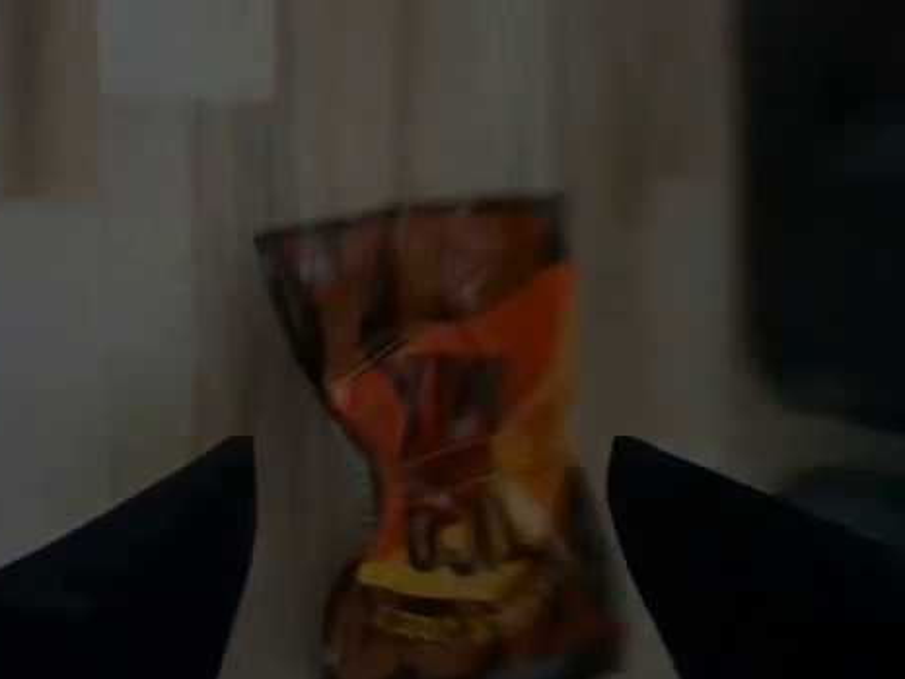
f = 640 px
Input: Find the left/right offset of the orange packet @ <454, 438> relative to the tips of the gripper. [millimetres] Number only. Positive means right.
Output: +7
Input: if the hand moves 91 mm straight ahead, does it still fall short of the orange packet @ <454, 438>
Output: no
